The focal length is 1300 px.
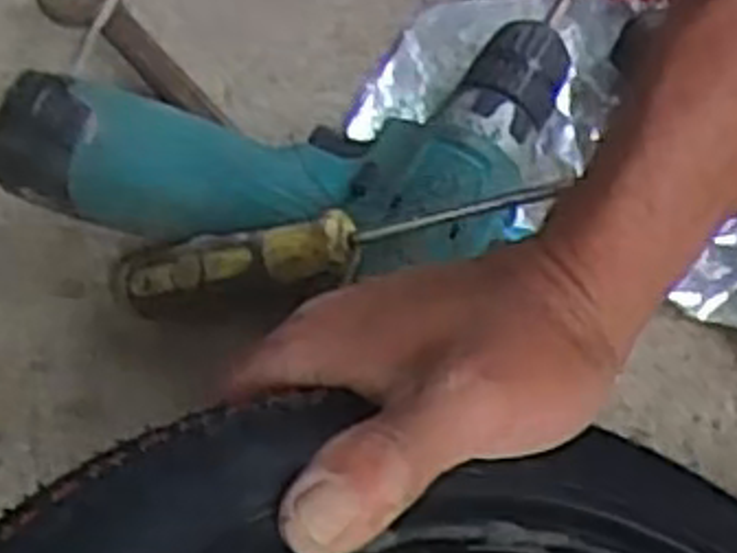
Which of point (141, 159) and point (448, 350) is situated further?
point (141, 159)

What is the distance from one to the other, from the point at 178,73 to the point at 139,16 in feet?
0.117

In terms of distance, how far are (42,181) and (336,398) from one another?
8.75 inches

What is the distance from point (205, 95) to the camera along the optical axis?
0.589 meters

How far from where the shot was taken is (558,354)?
36.0 cm

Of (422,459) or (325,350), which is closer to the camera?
(422,459)

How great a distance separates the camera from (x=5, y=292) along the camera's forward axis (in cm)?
55.4

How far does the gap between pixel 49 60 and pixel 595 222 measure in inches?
13.00

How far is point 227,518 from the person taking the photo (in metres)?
0.321

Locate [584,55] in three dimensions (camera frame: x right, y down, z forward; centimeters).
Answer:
(9.9, -10.1, 59.7)

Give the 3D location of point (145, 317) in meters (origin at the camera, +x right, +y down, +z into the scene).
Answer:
(-0.090, 0.017, 0.534)

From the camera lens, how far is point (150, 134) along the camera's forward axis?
0.534 m

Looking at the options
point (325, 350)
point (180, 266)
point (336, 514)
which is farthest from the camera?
point (180, 266)

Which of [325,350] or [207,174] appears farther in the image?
[207,174]

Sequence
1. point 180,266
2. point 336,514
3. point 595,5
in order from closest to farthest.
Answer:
point 336,514, point 180,266, point 595,5

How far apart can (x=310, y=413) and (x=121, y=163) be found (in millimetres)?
208

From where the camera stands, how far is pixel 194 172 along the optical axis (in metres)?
0.525

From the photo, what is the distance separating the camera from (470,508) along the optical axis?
1.175 ft

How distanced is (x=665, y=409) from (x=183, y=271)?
0.658 ft

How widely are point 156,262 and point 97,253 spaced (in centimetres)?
5.0

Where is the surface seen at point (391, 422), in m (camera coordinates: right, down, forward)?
(0.006, 0.038, 0.338)

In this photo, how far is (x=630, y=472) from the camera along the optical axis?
399mm

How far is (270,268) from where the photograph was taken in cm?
49.7
